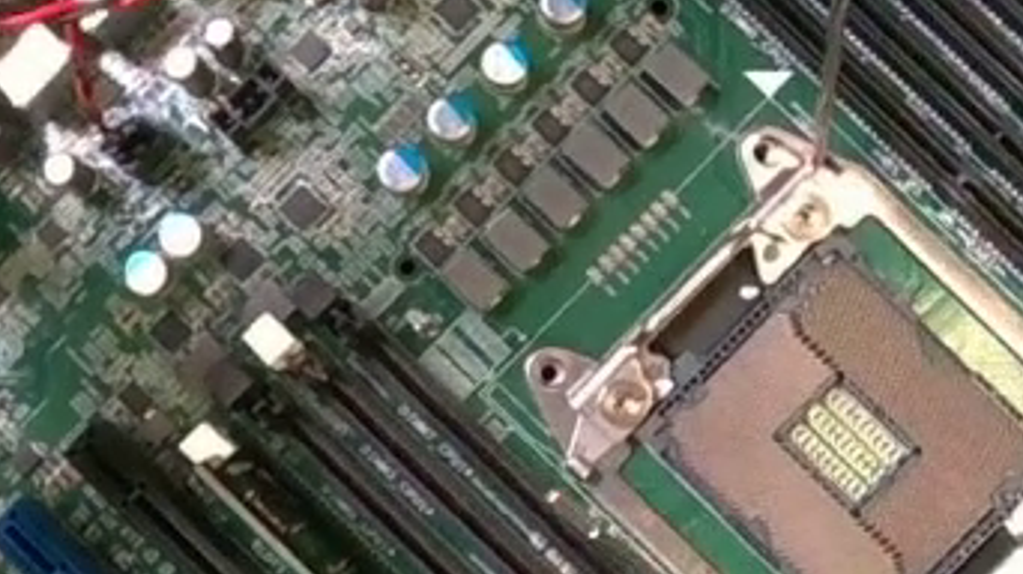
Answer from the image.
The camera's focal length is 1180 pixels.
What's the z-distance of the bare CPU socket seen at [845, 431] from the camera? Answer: About 21.4 cm.
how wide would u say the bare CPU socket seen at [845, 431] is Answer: I'd put it at 5.8 cm.
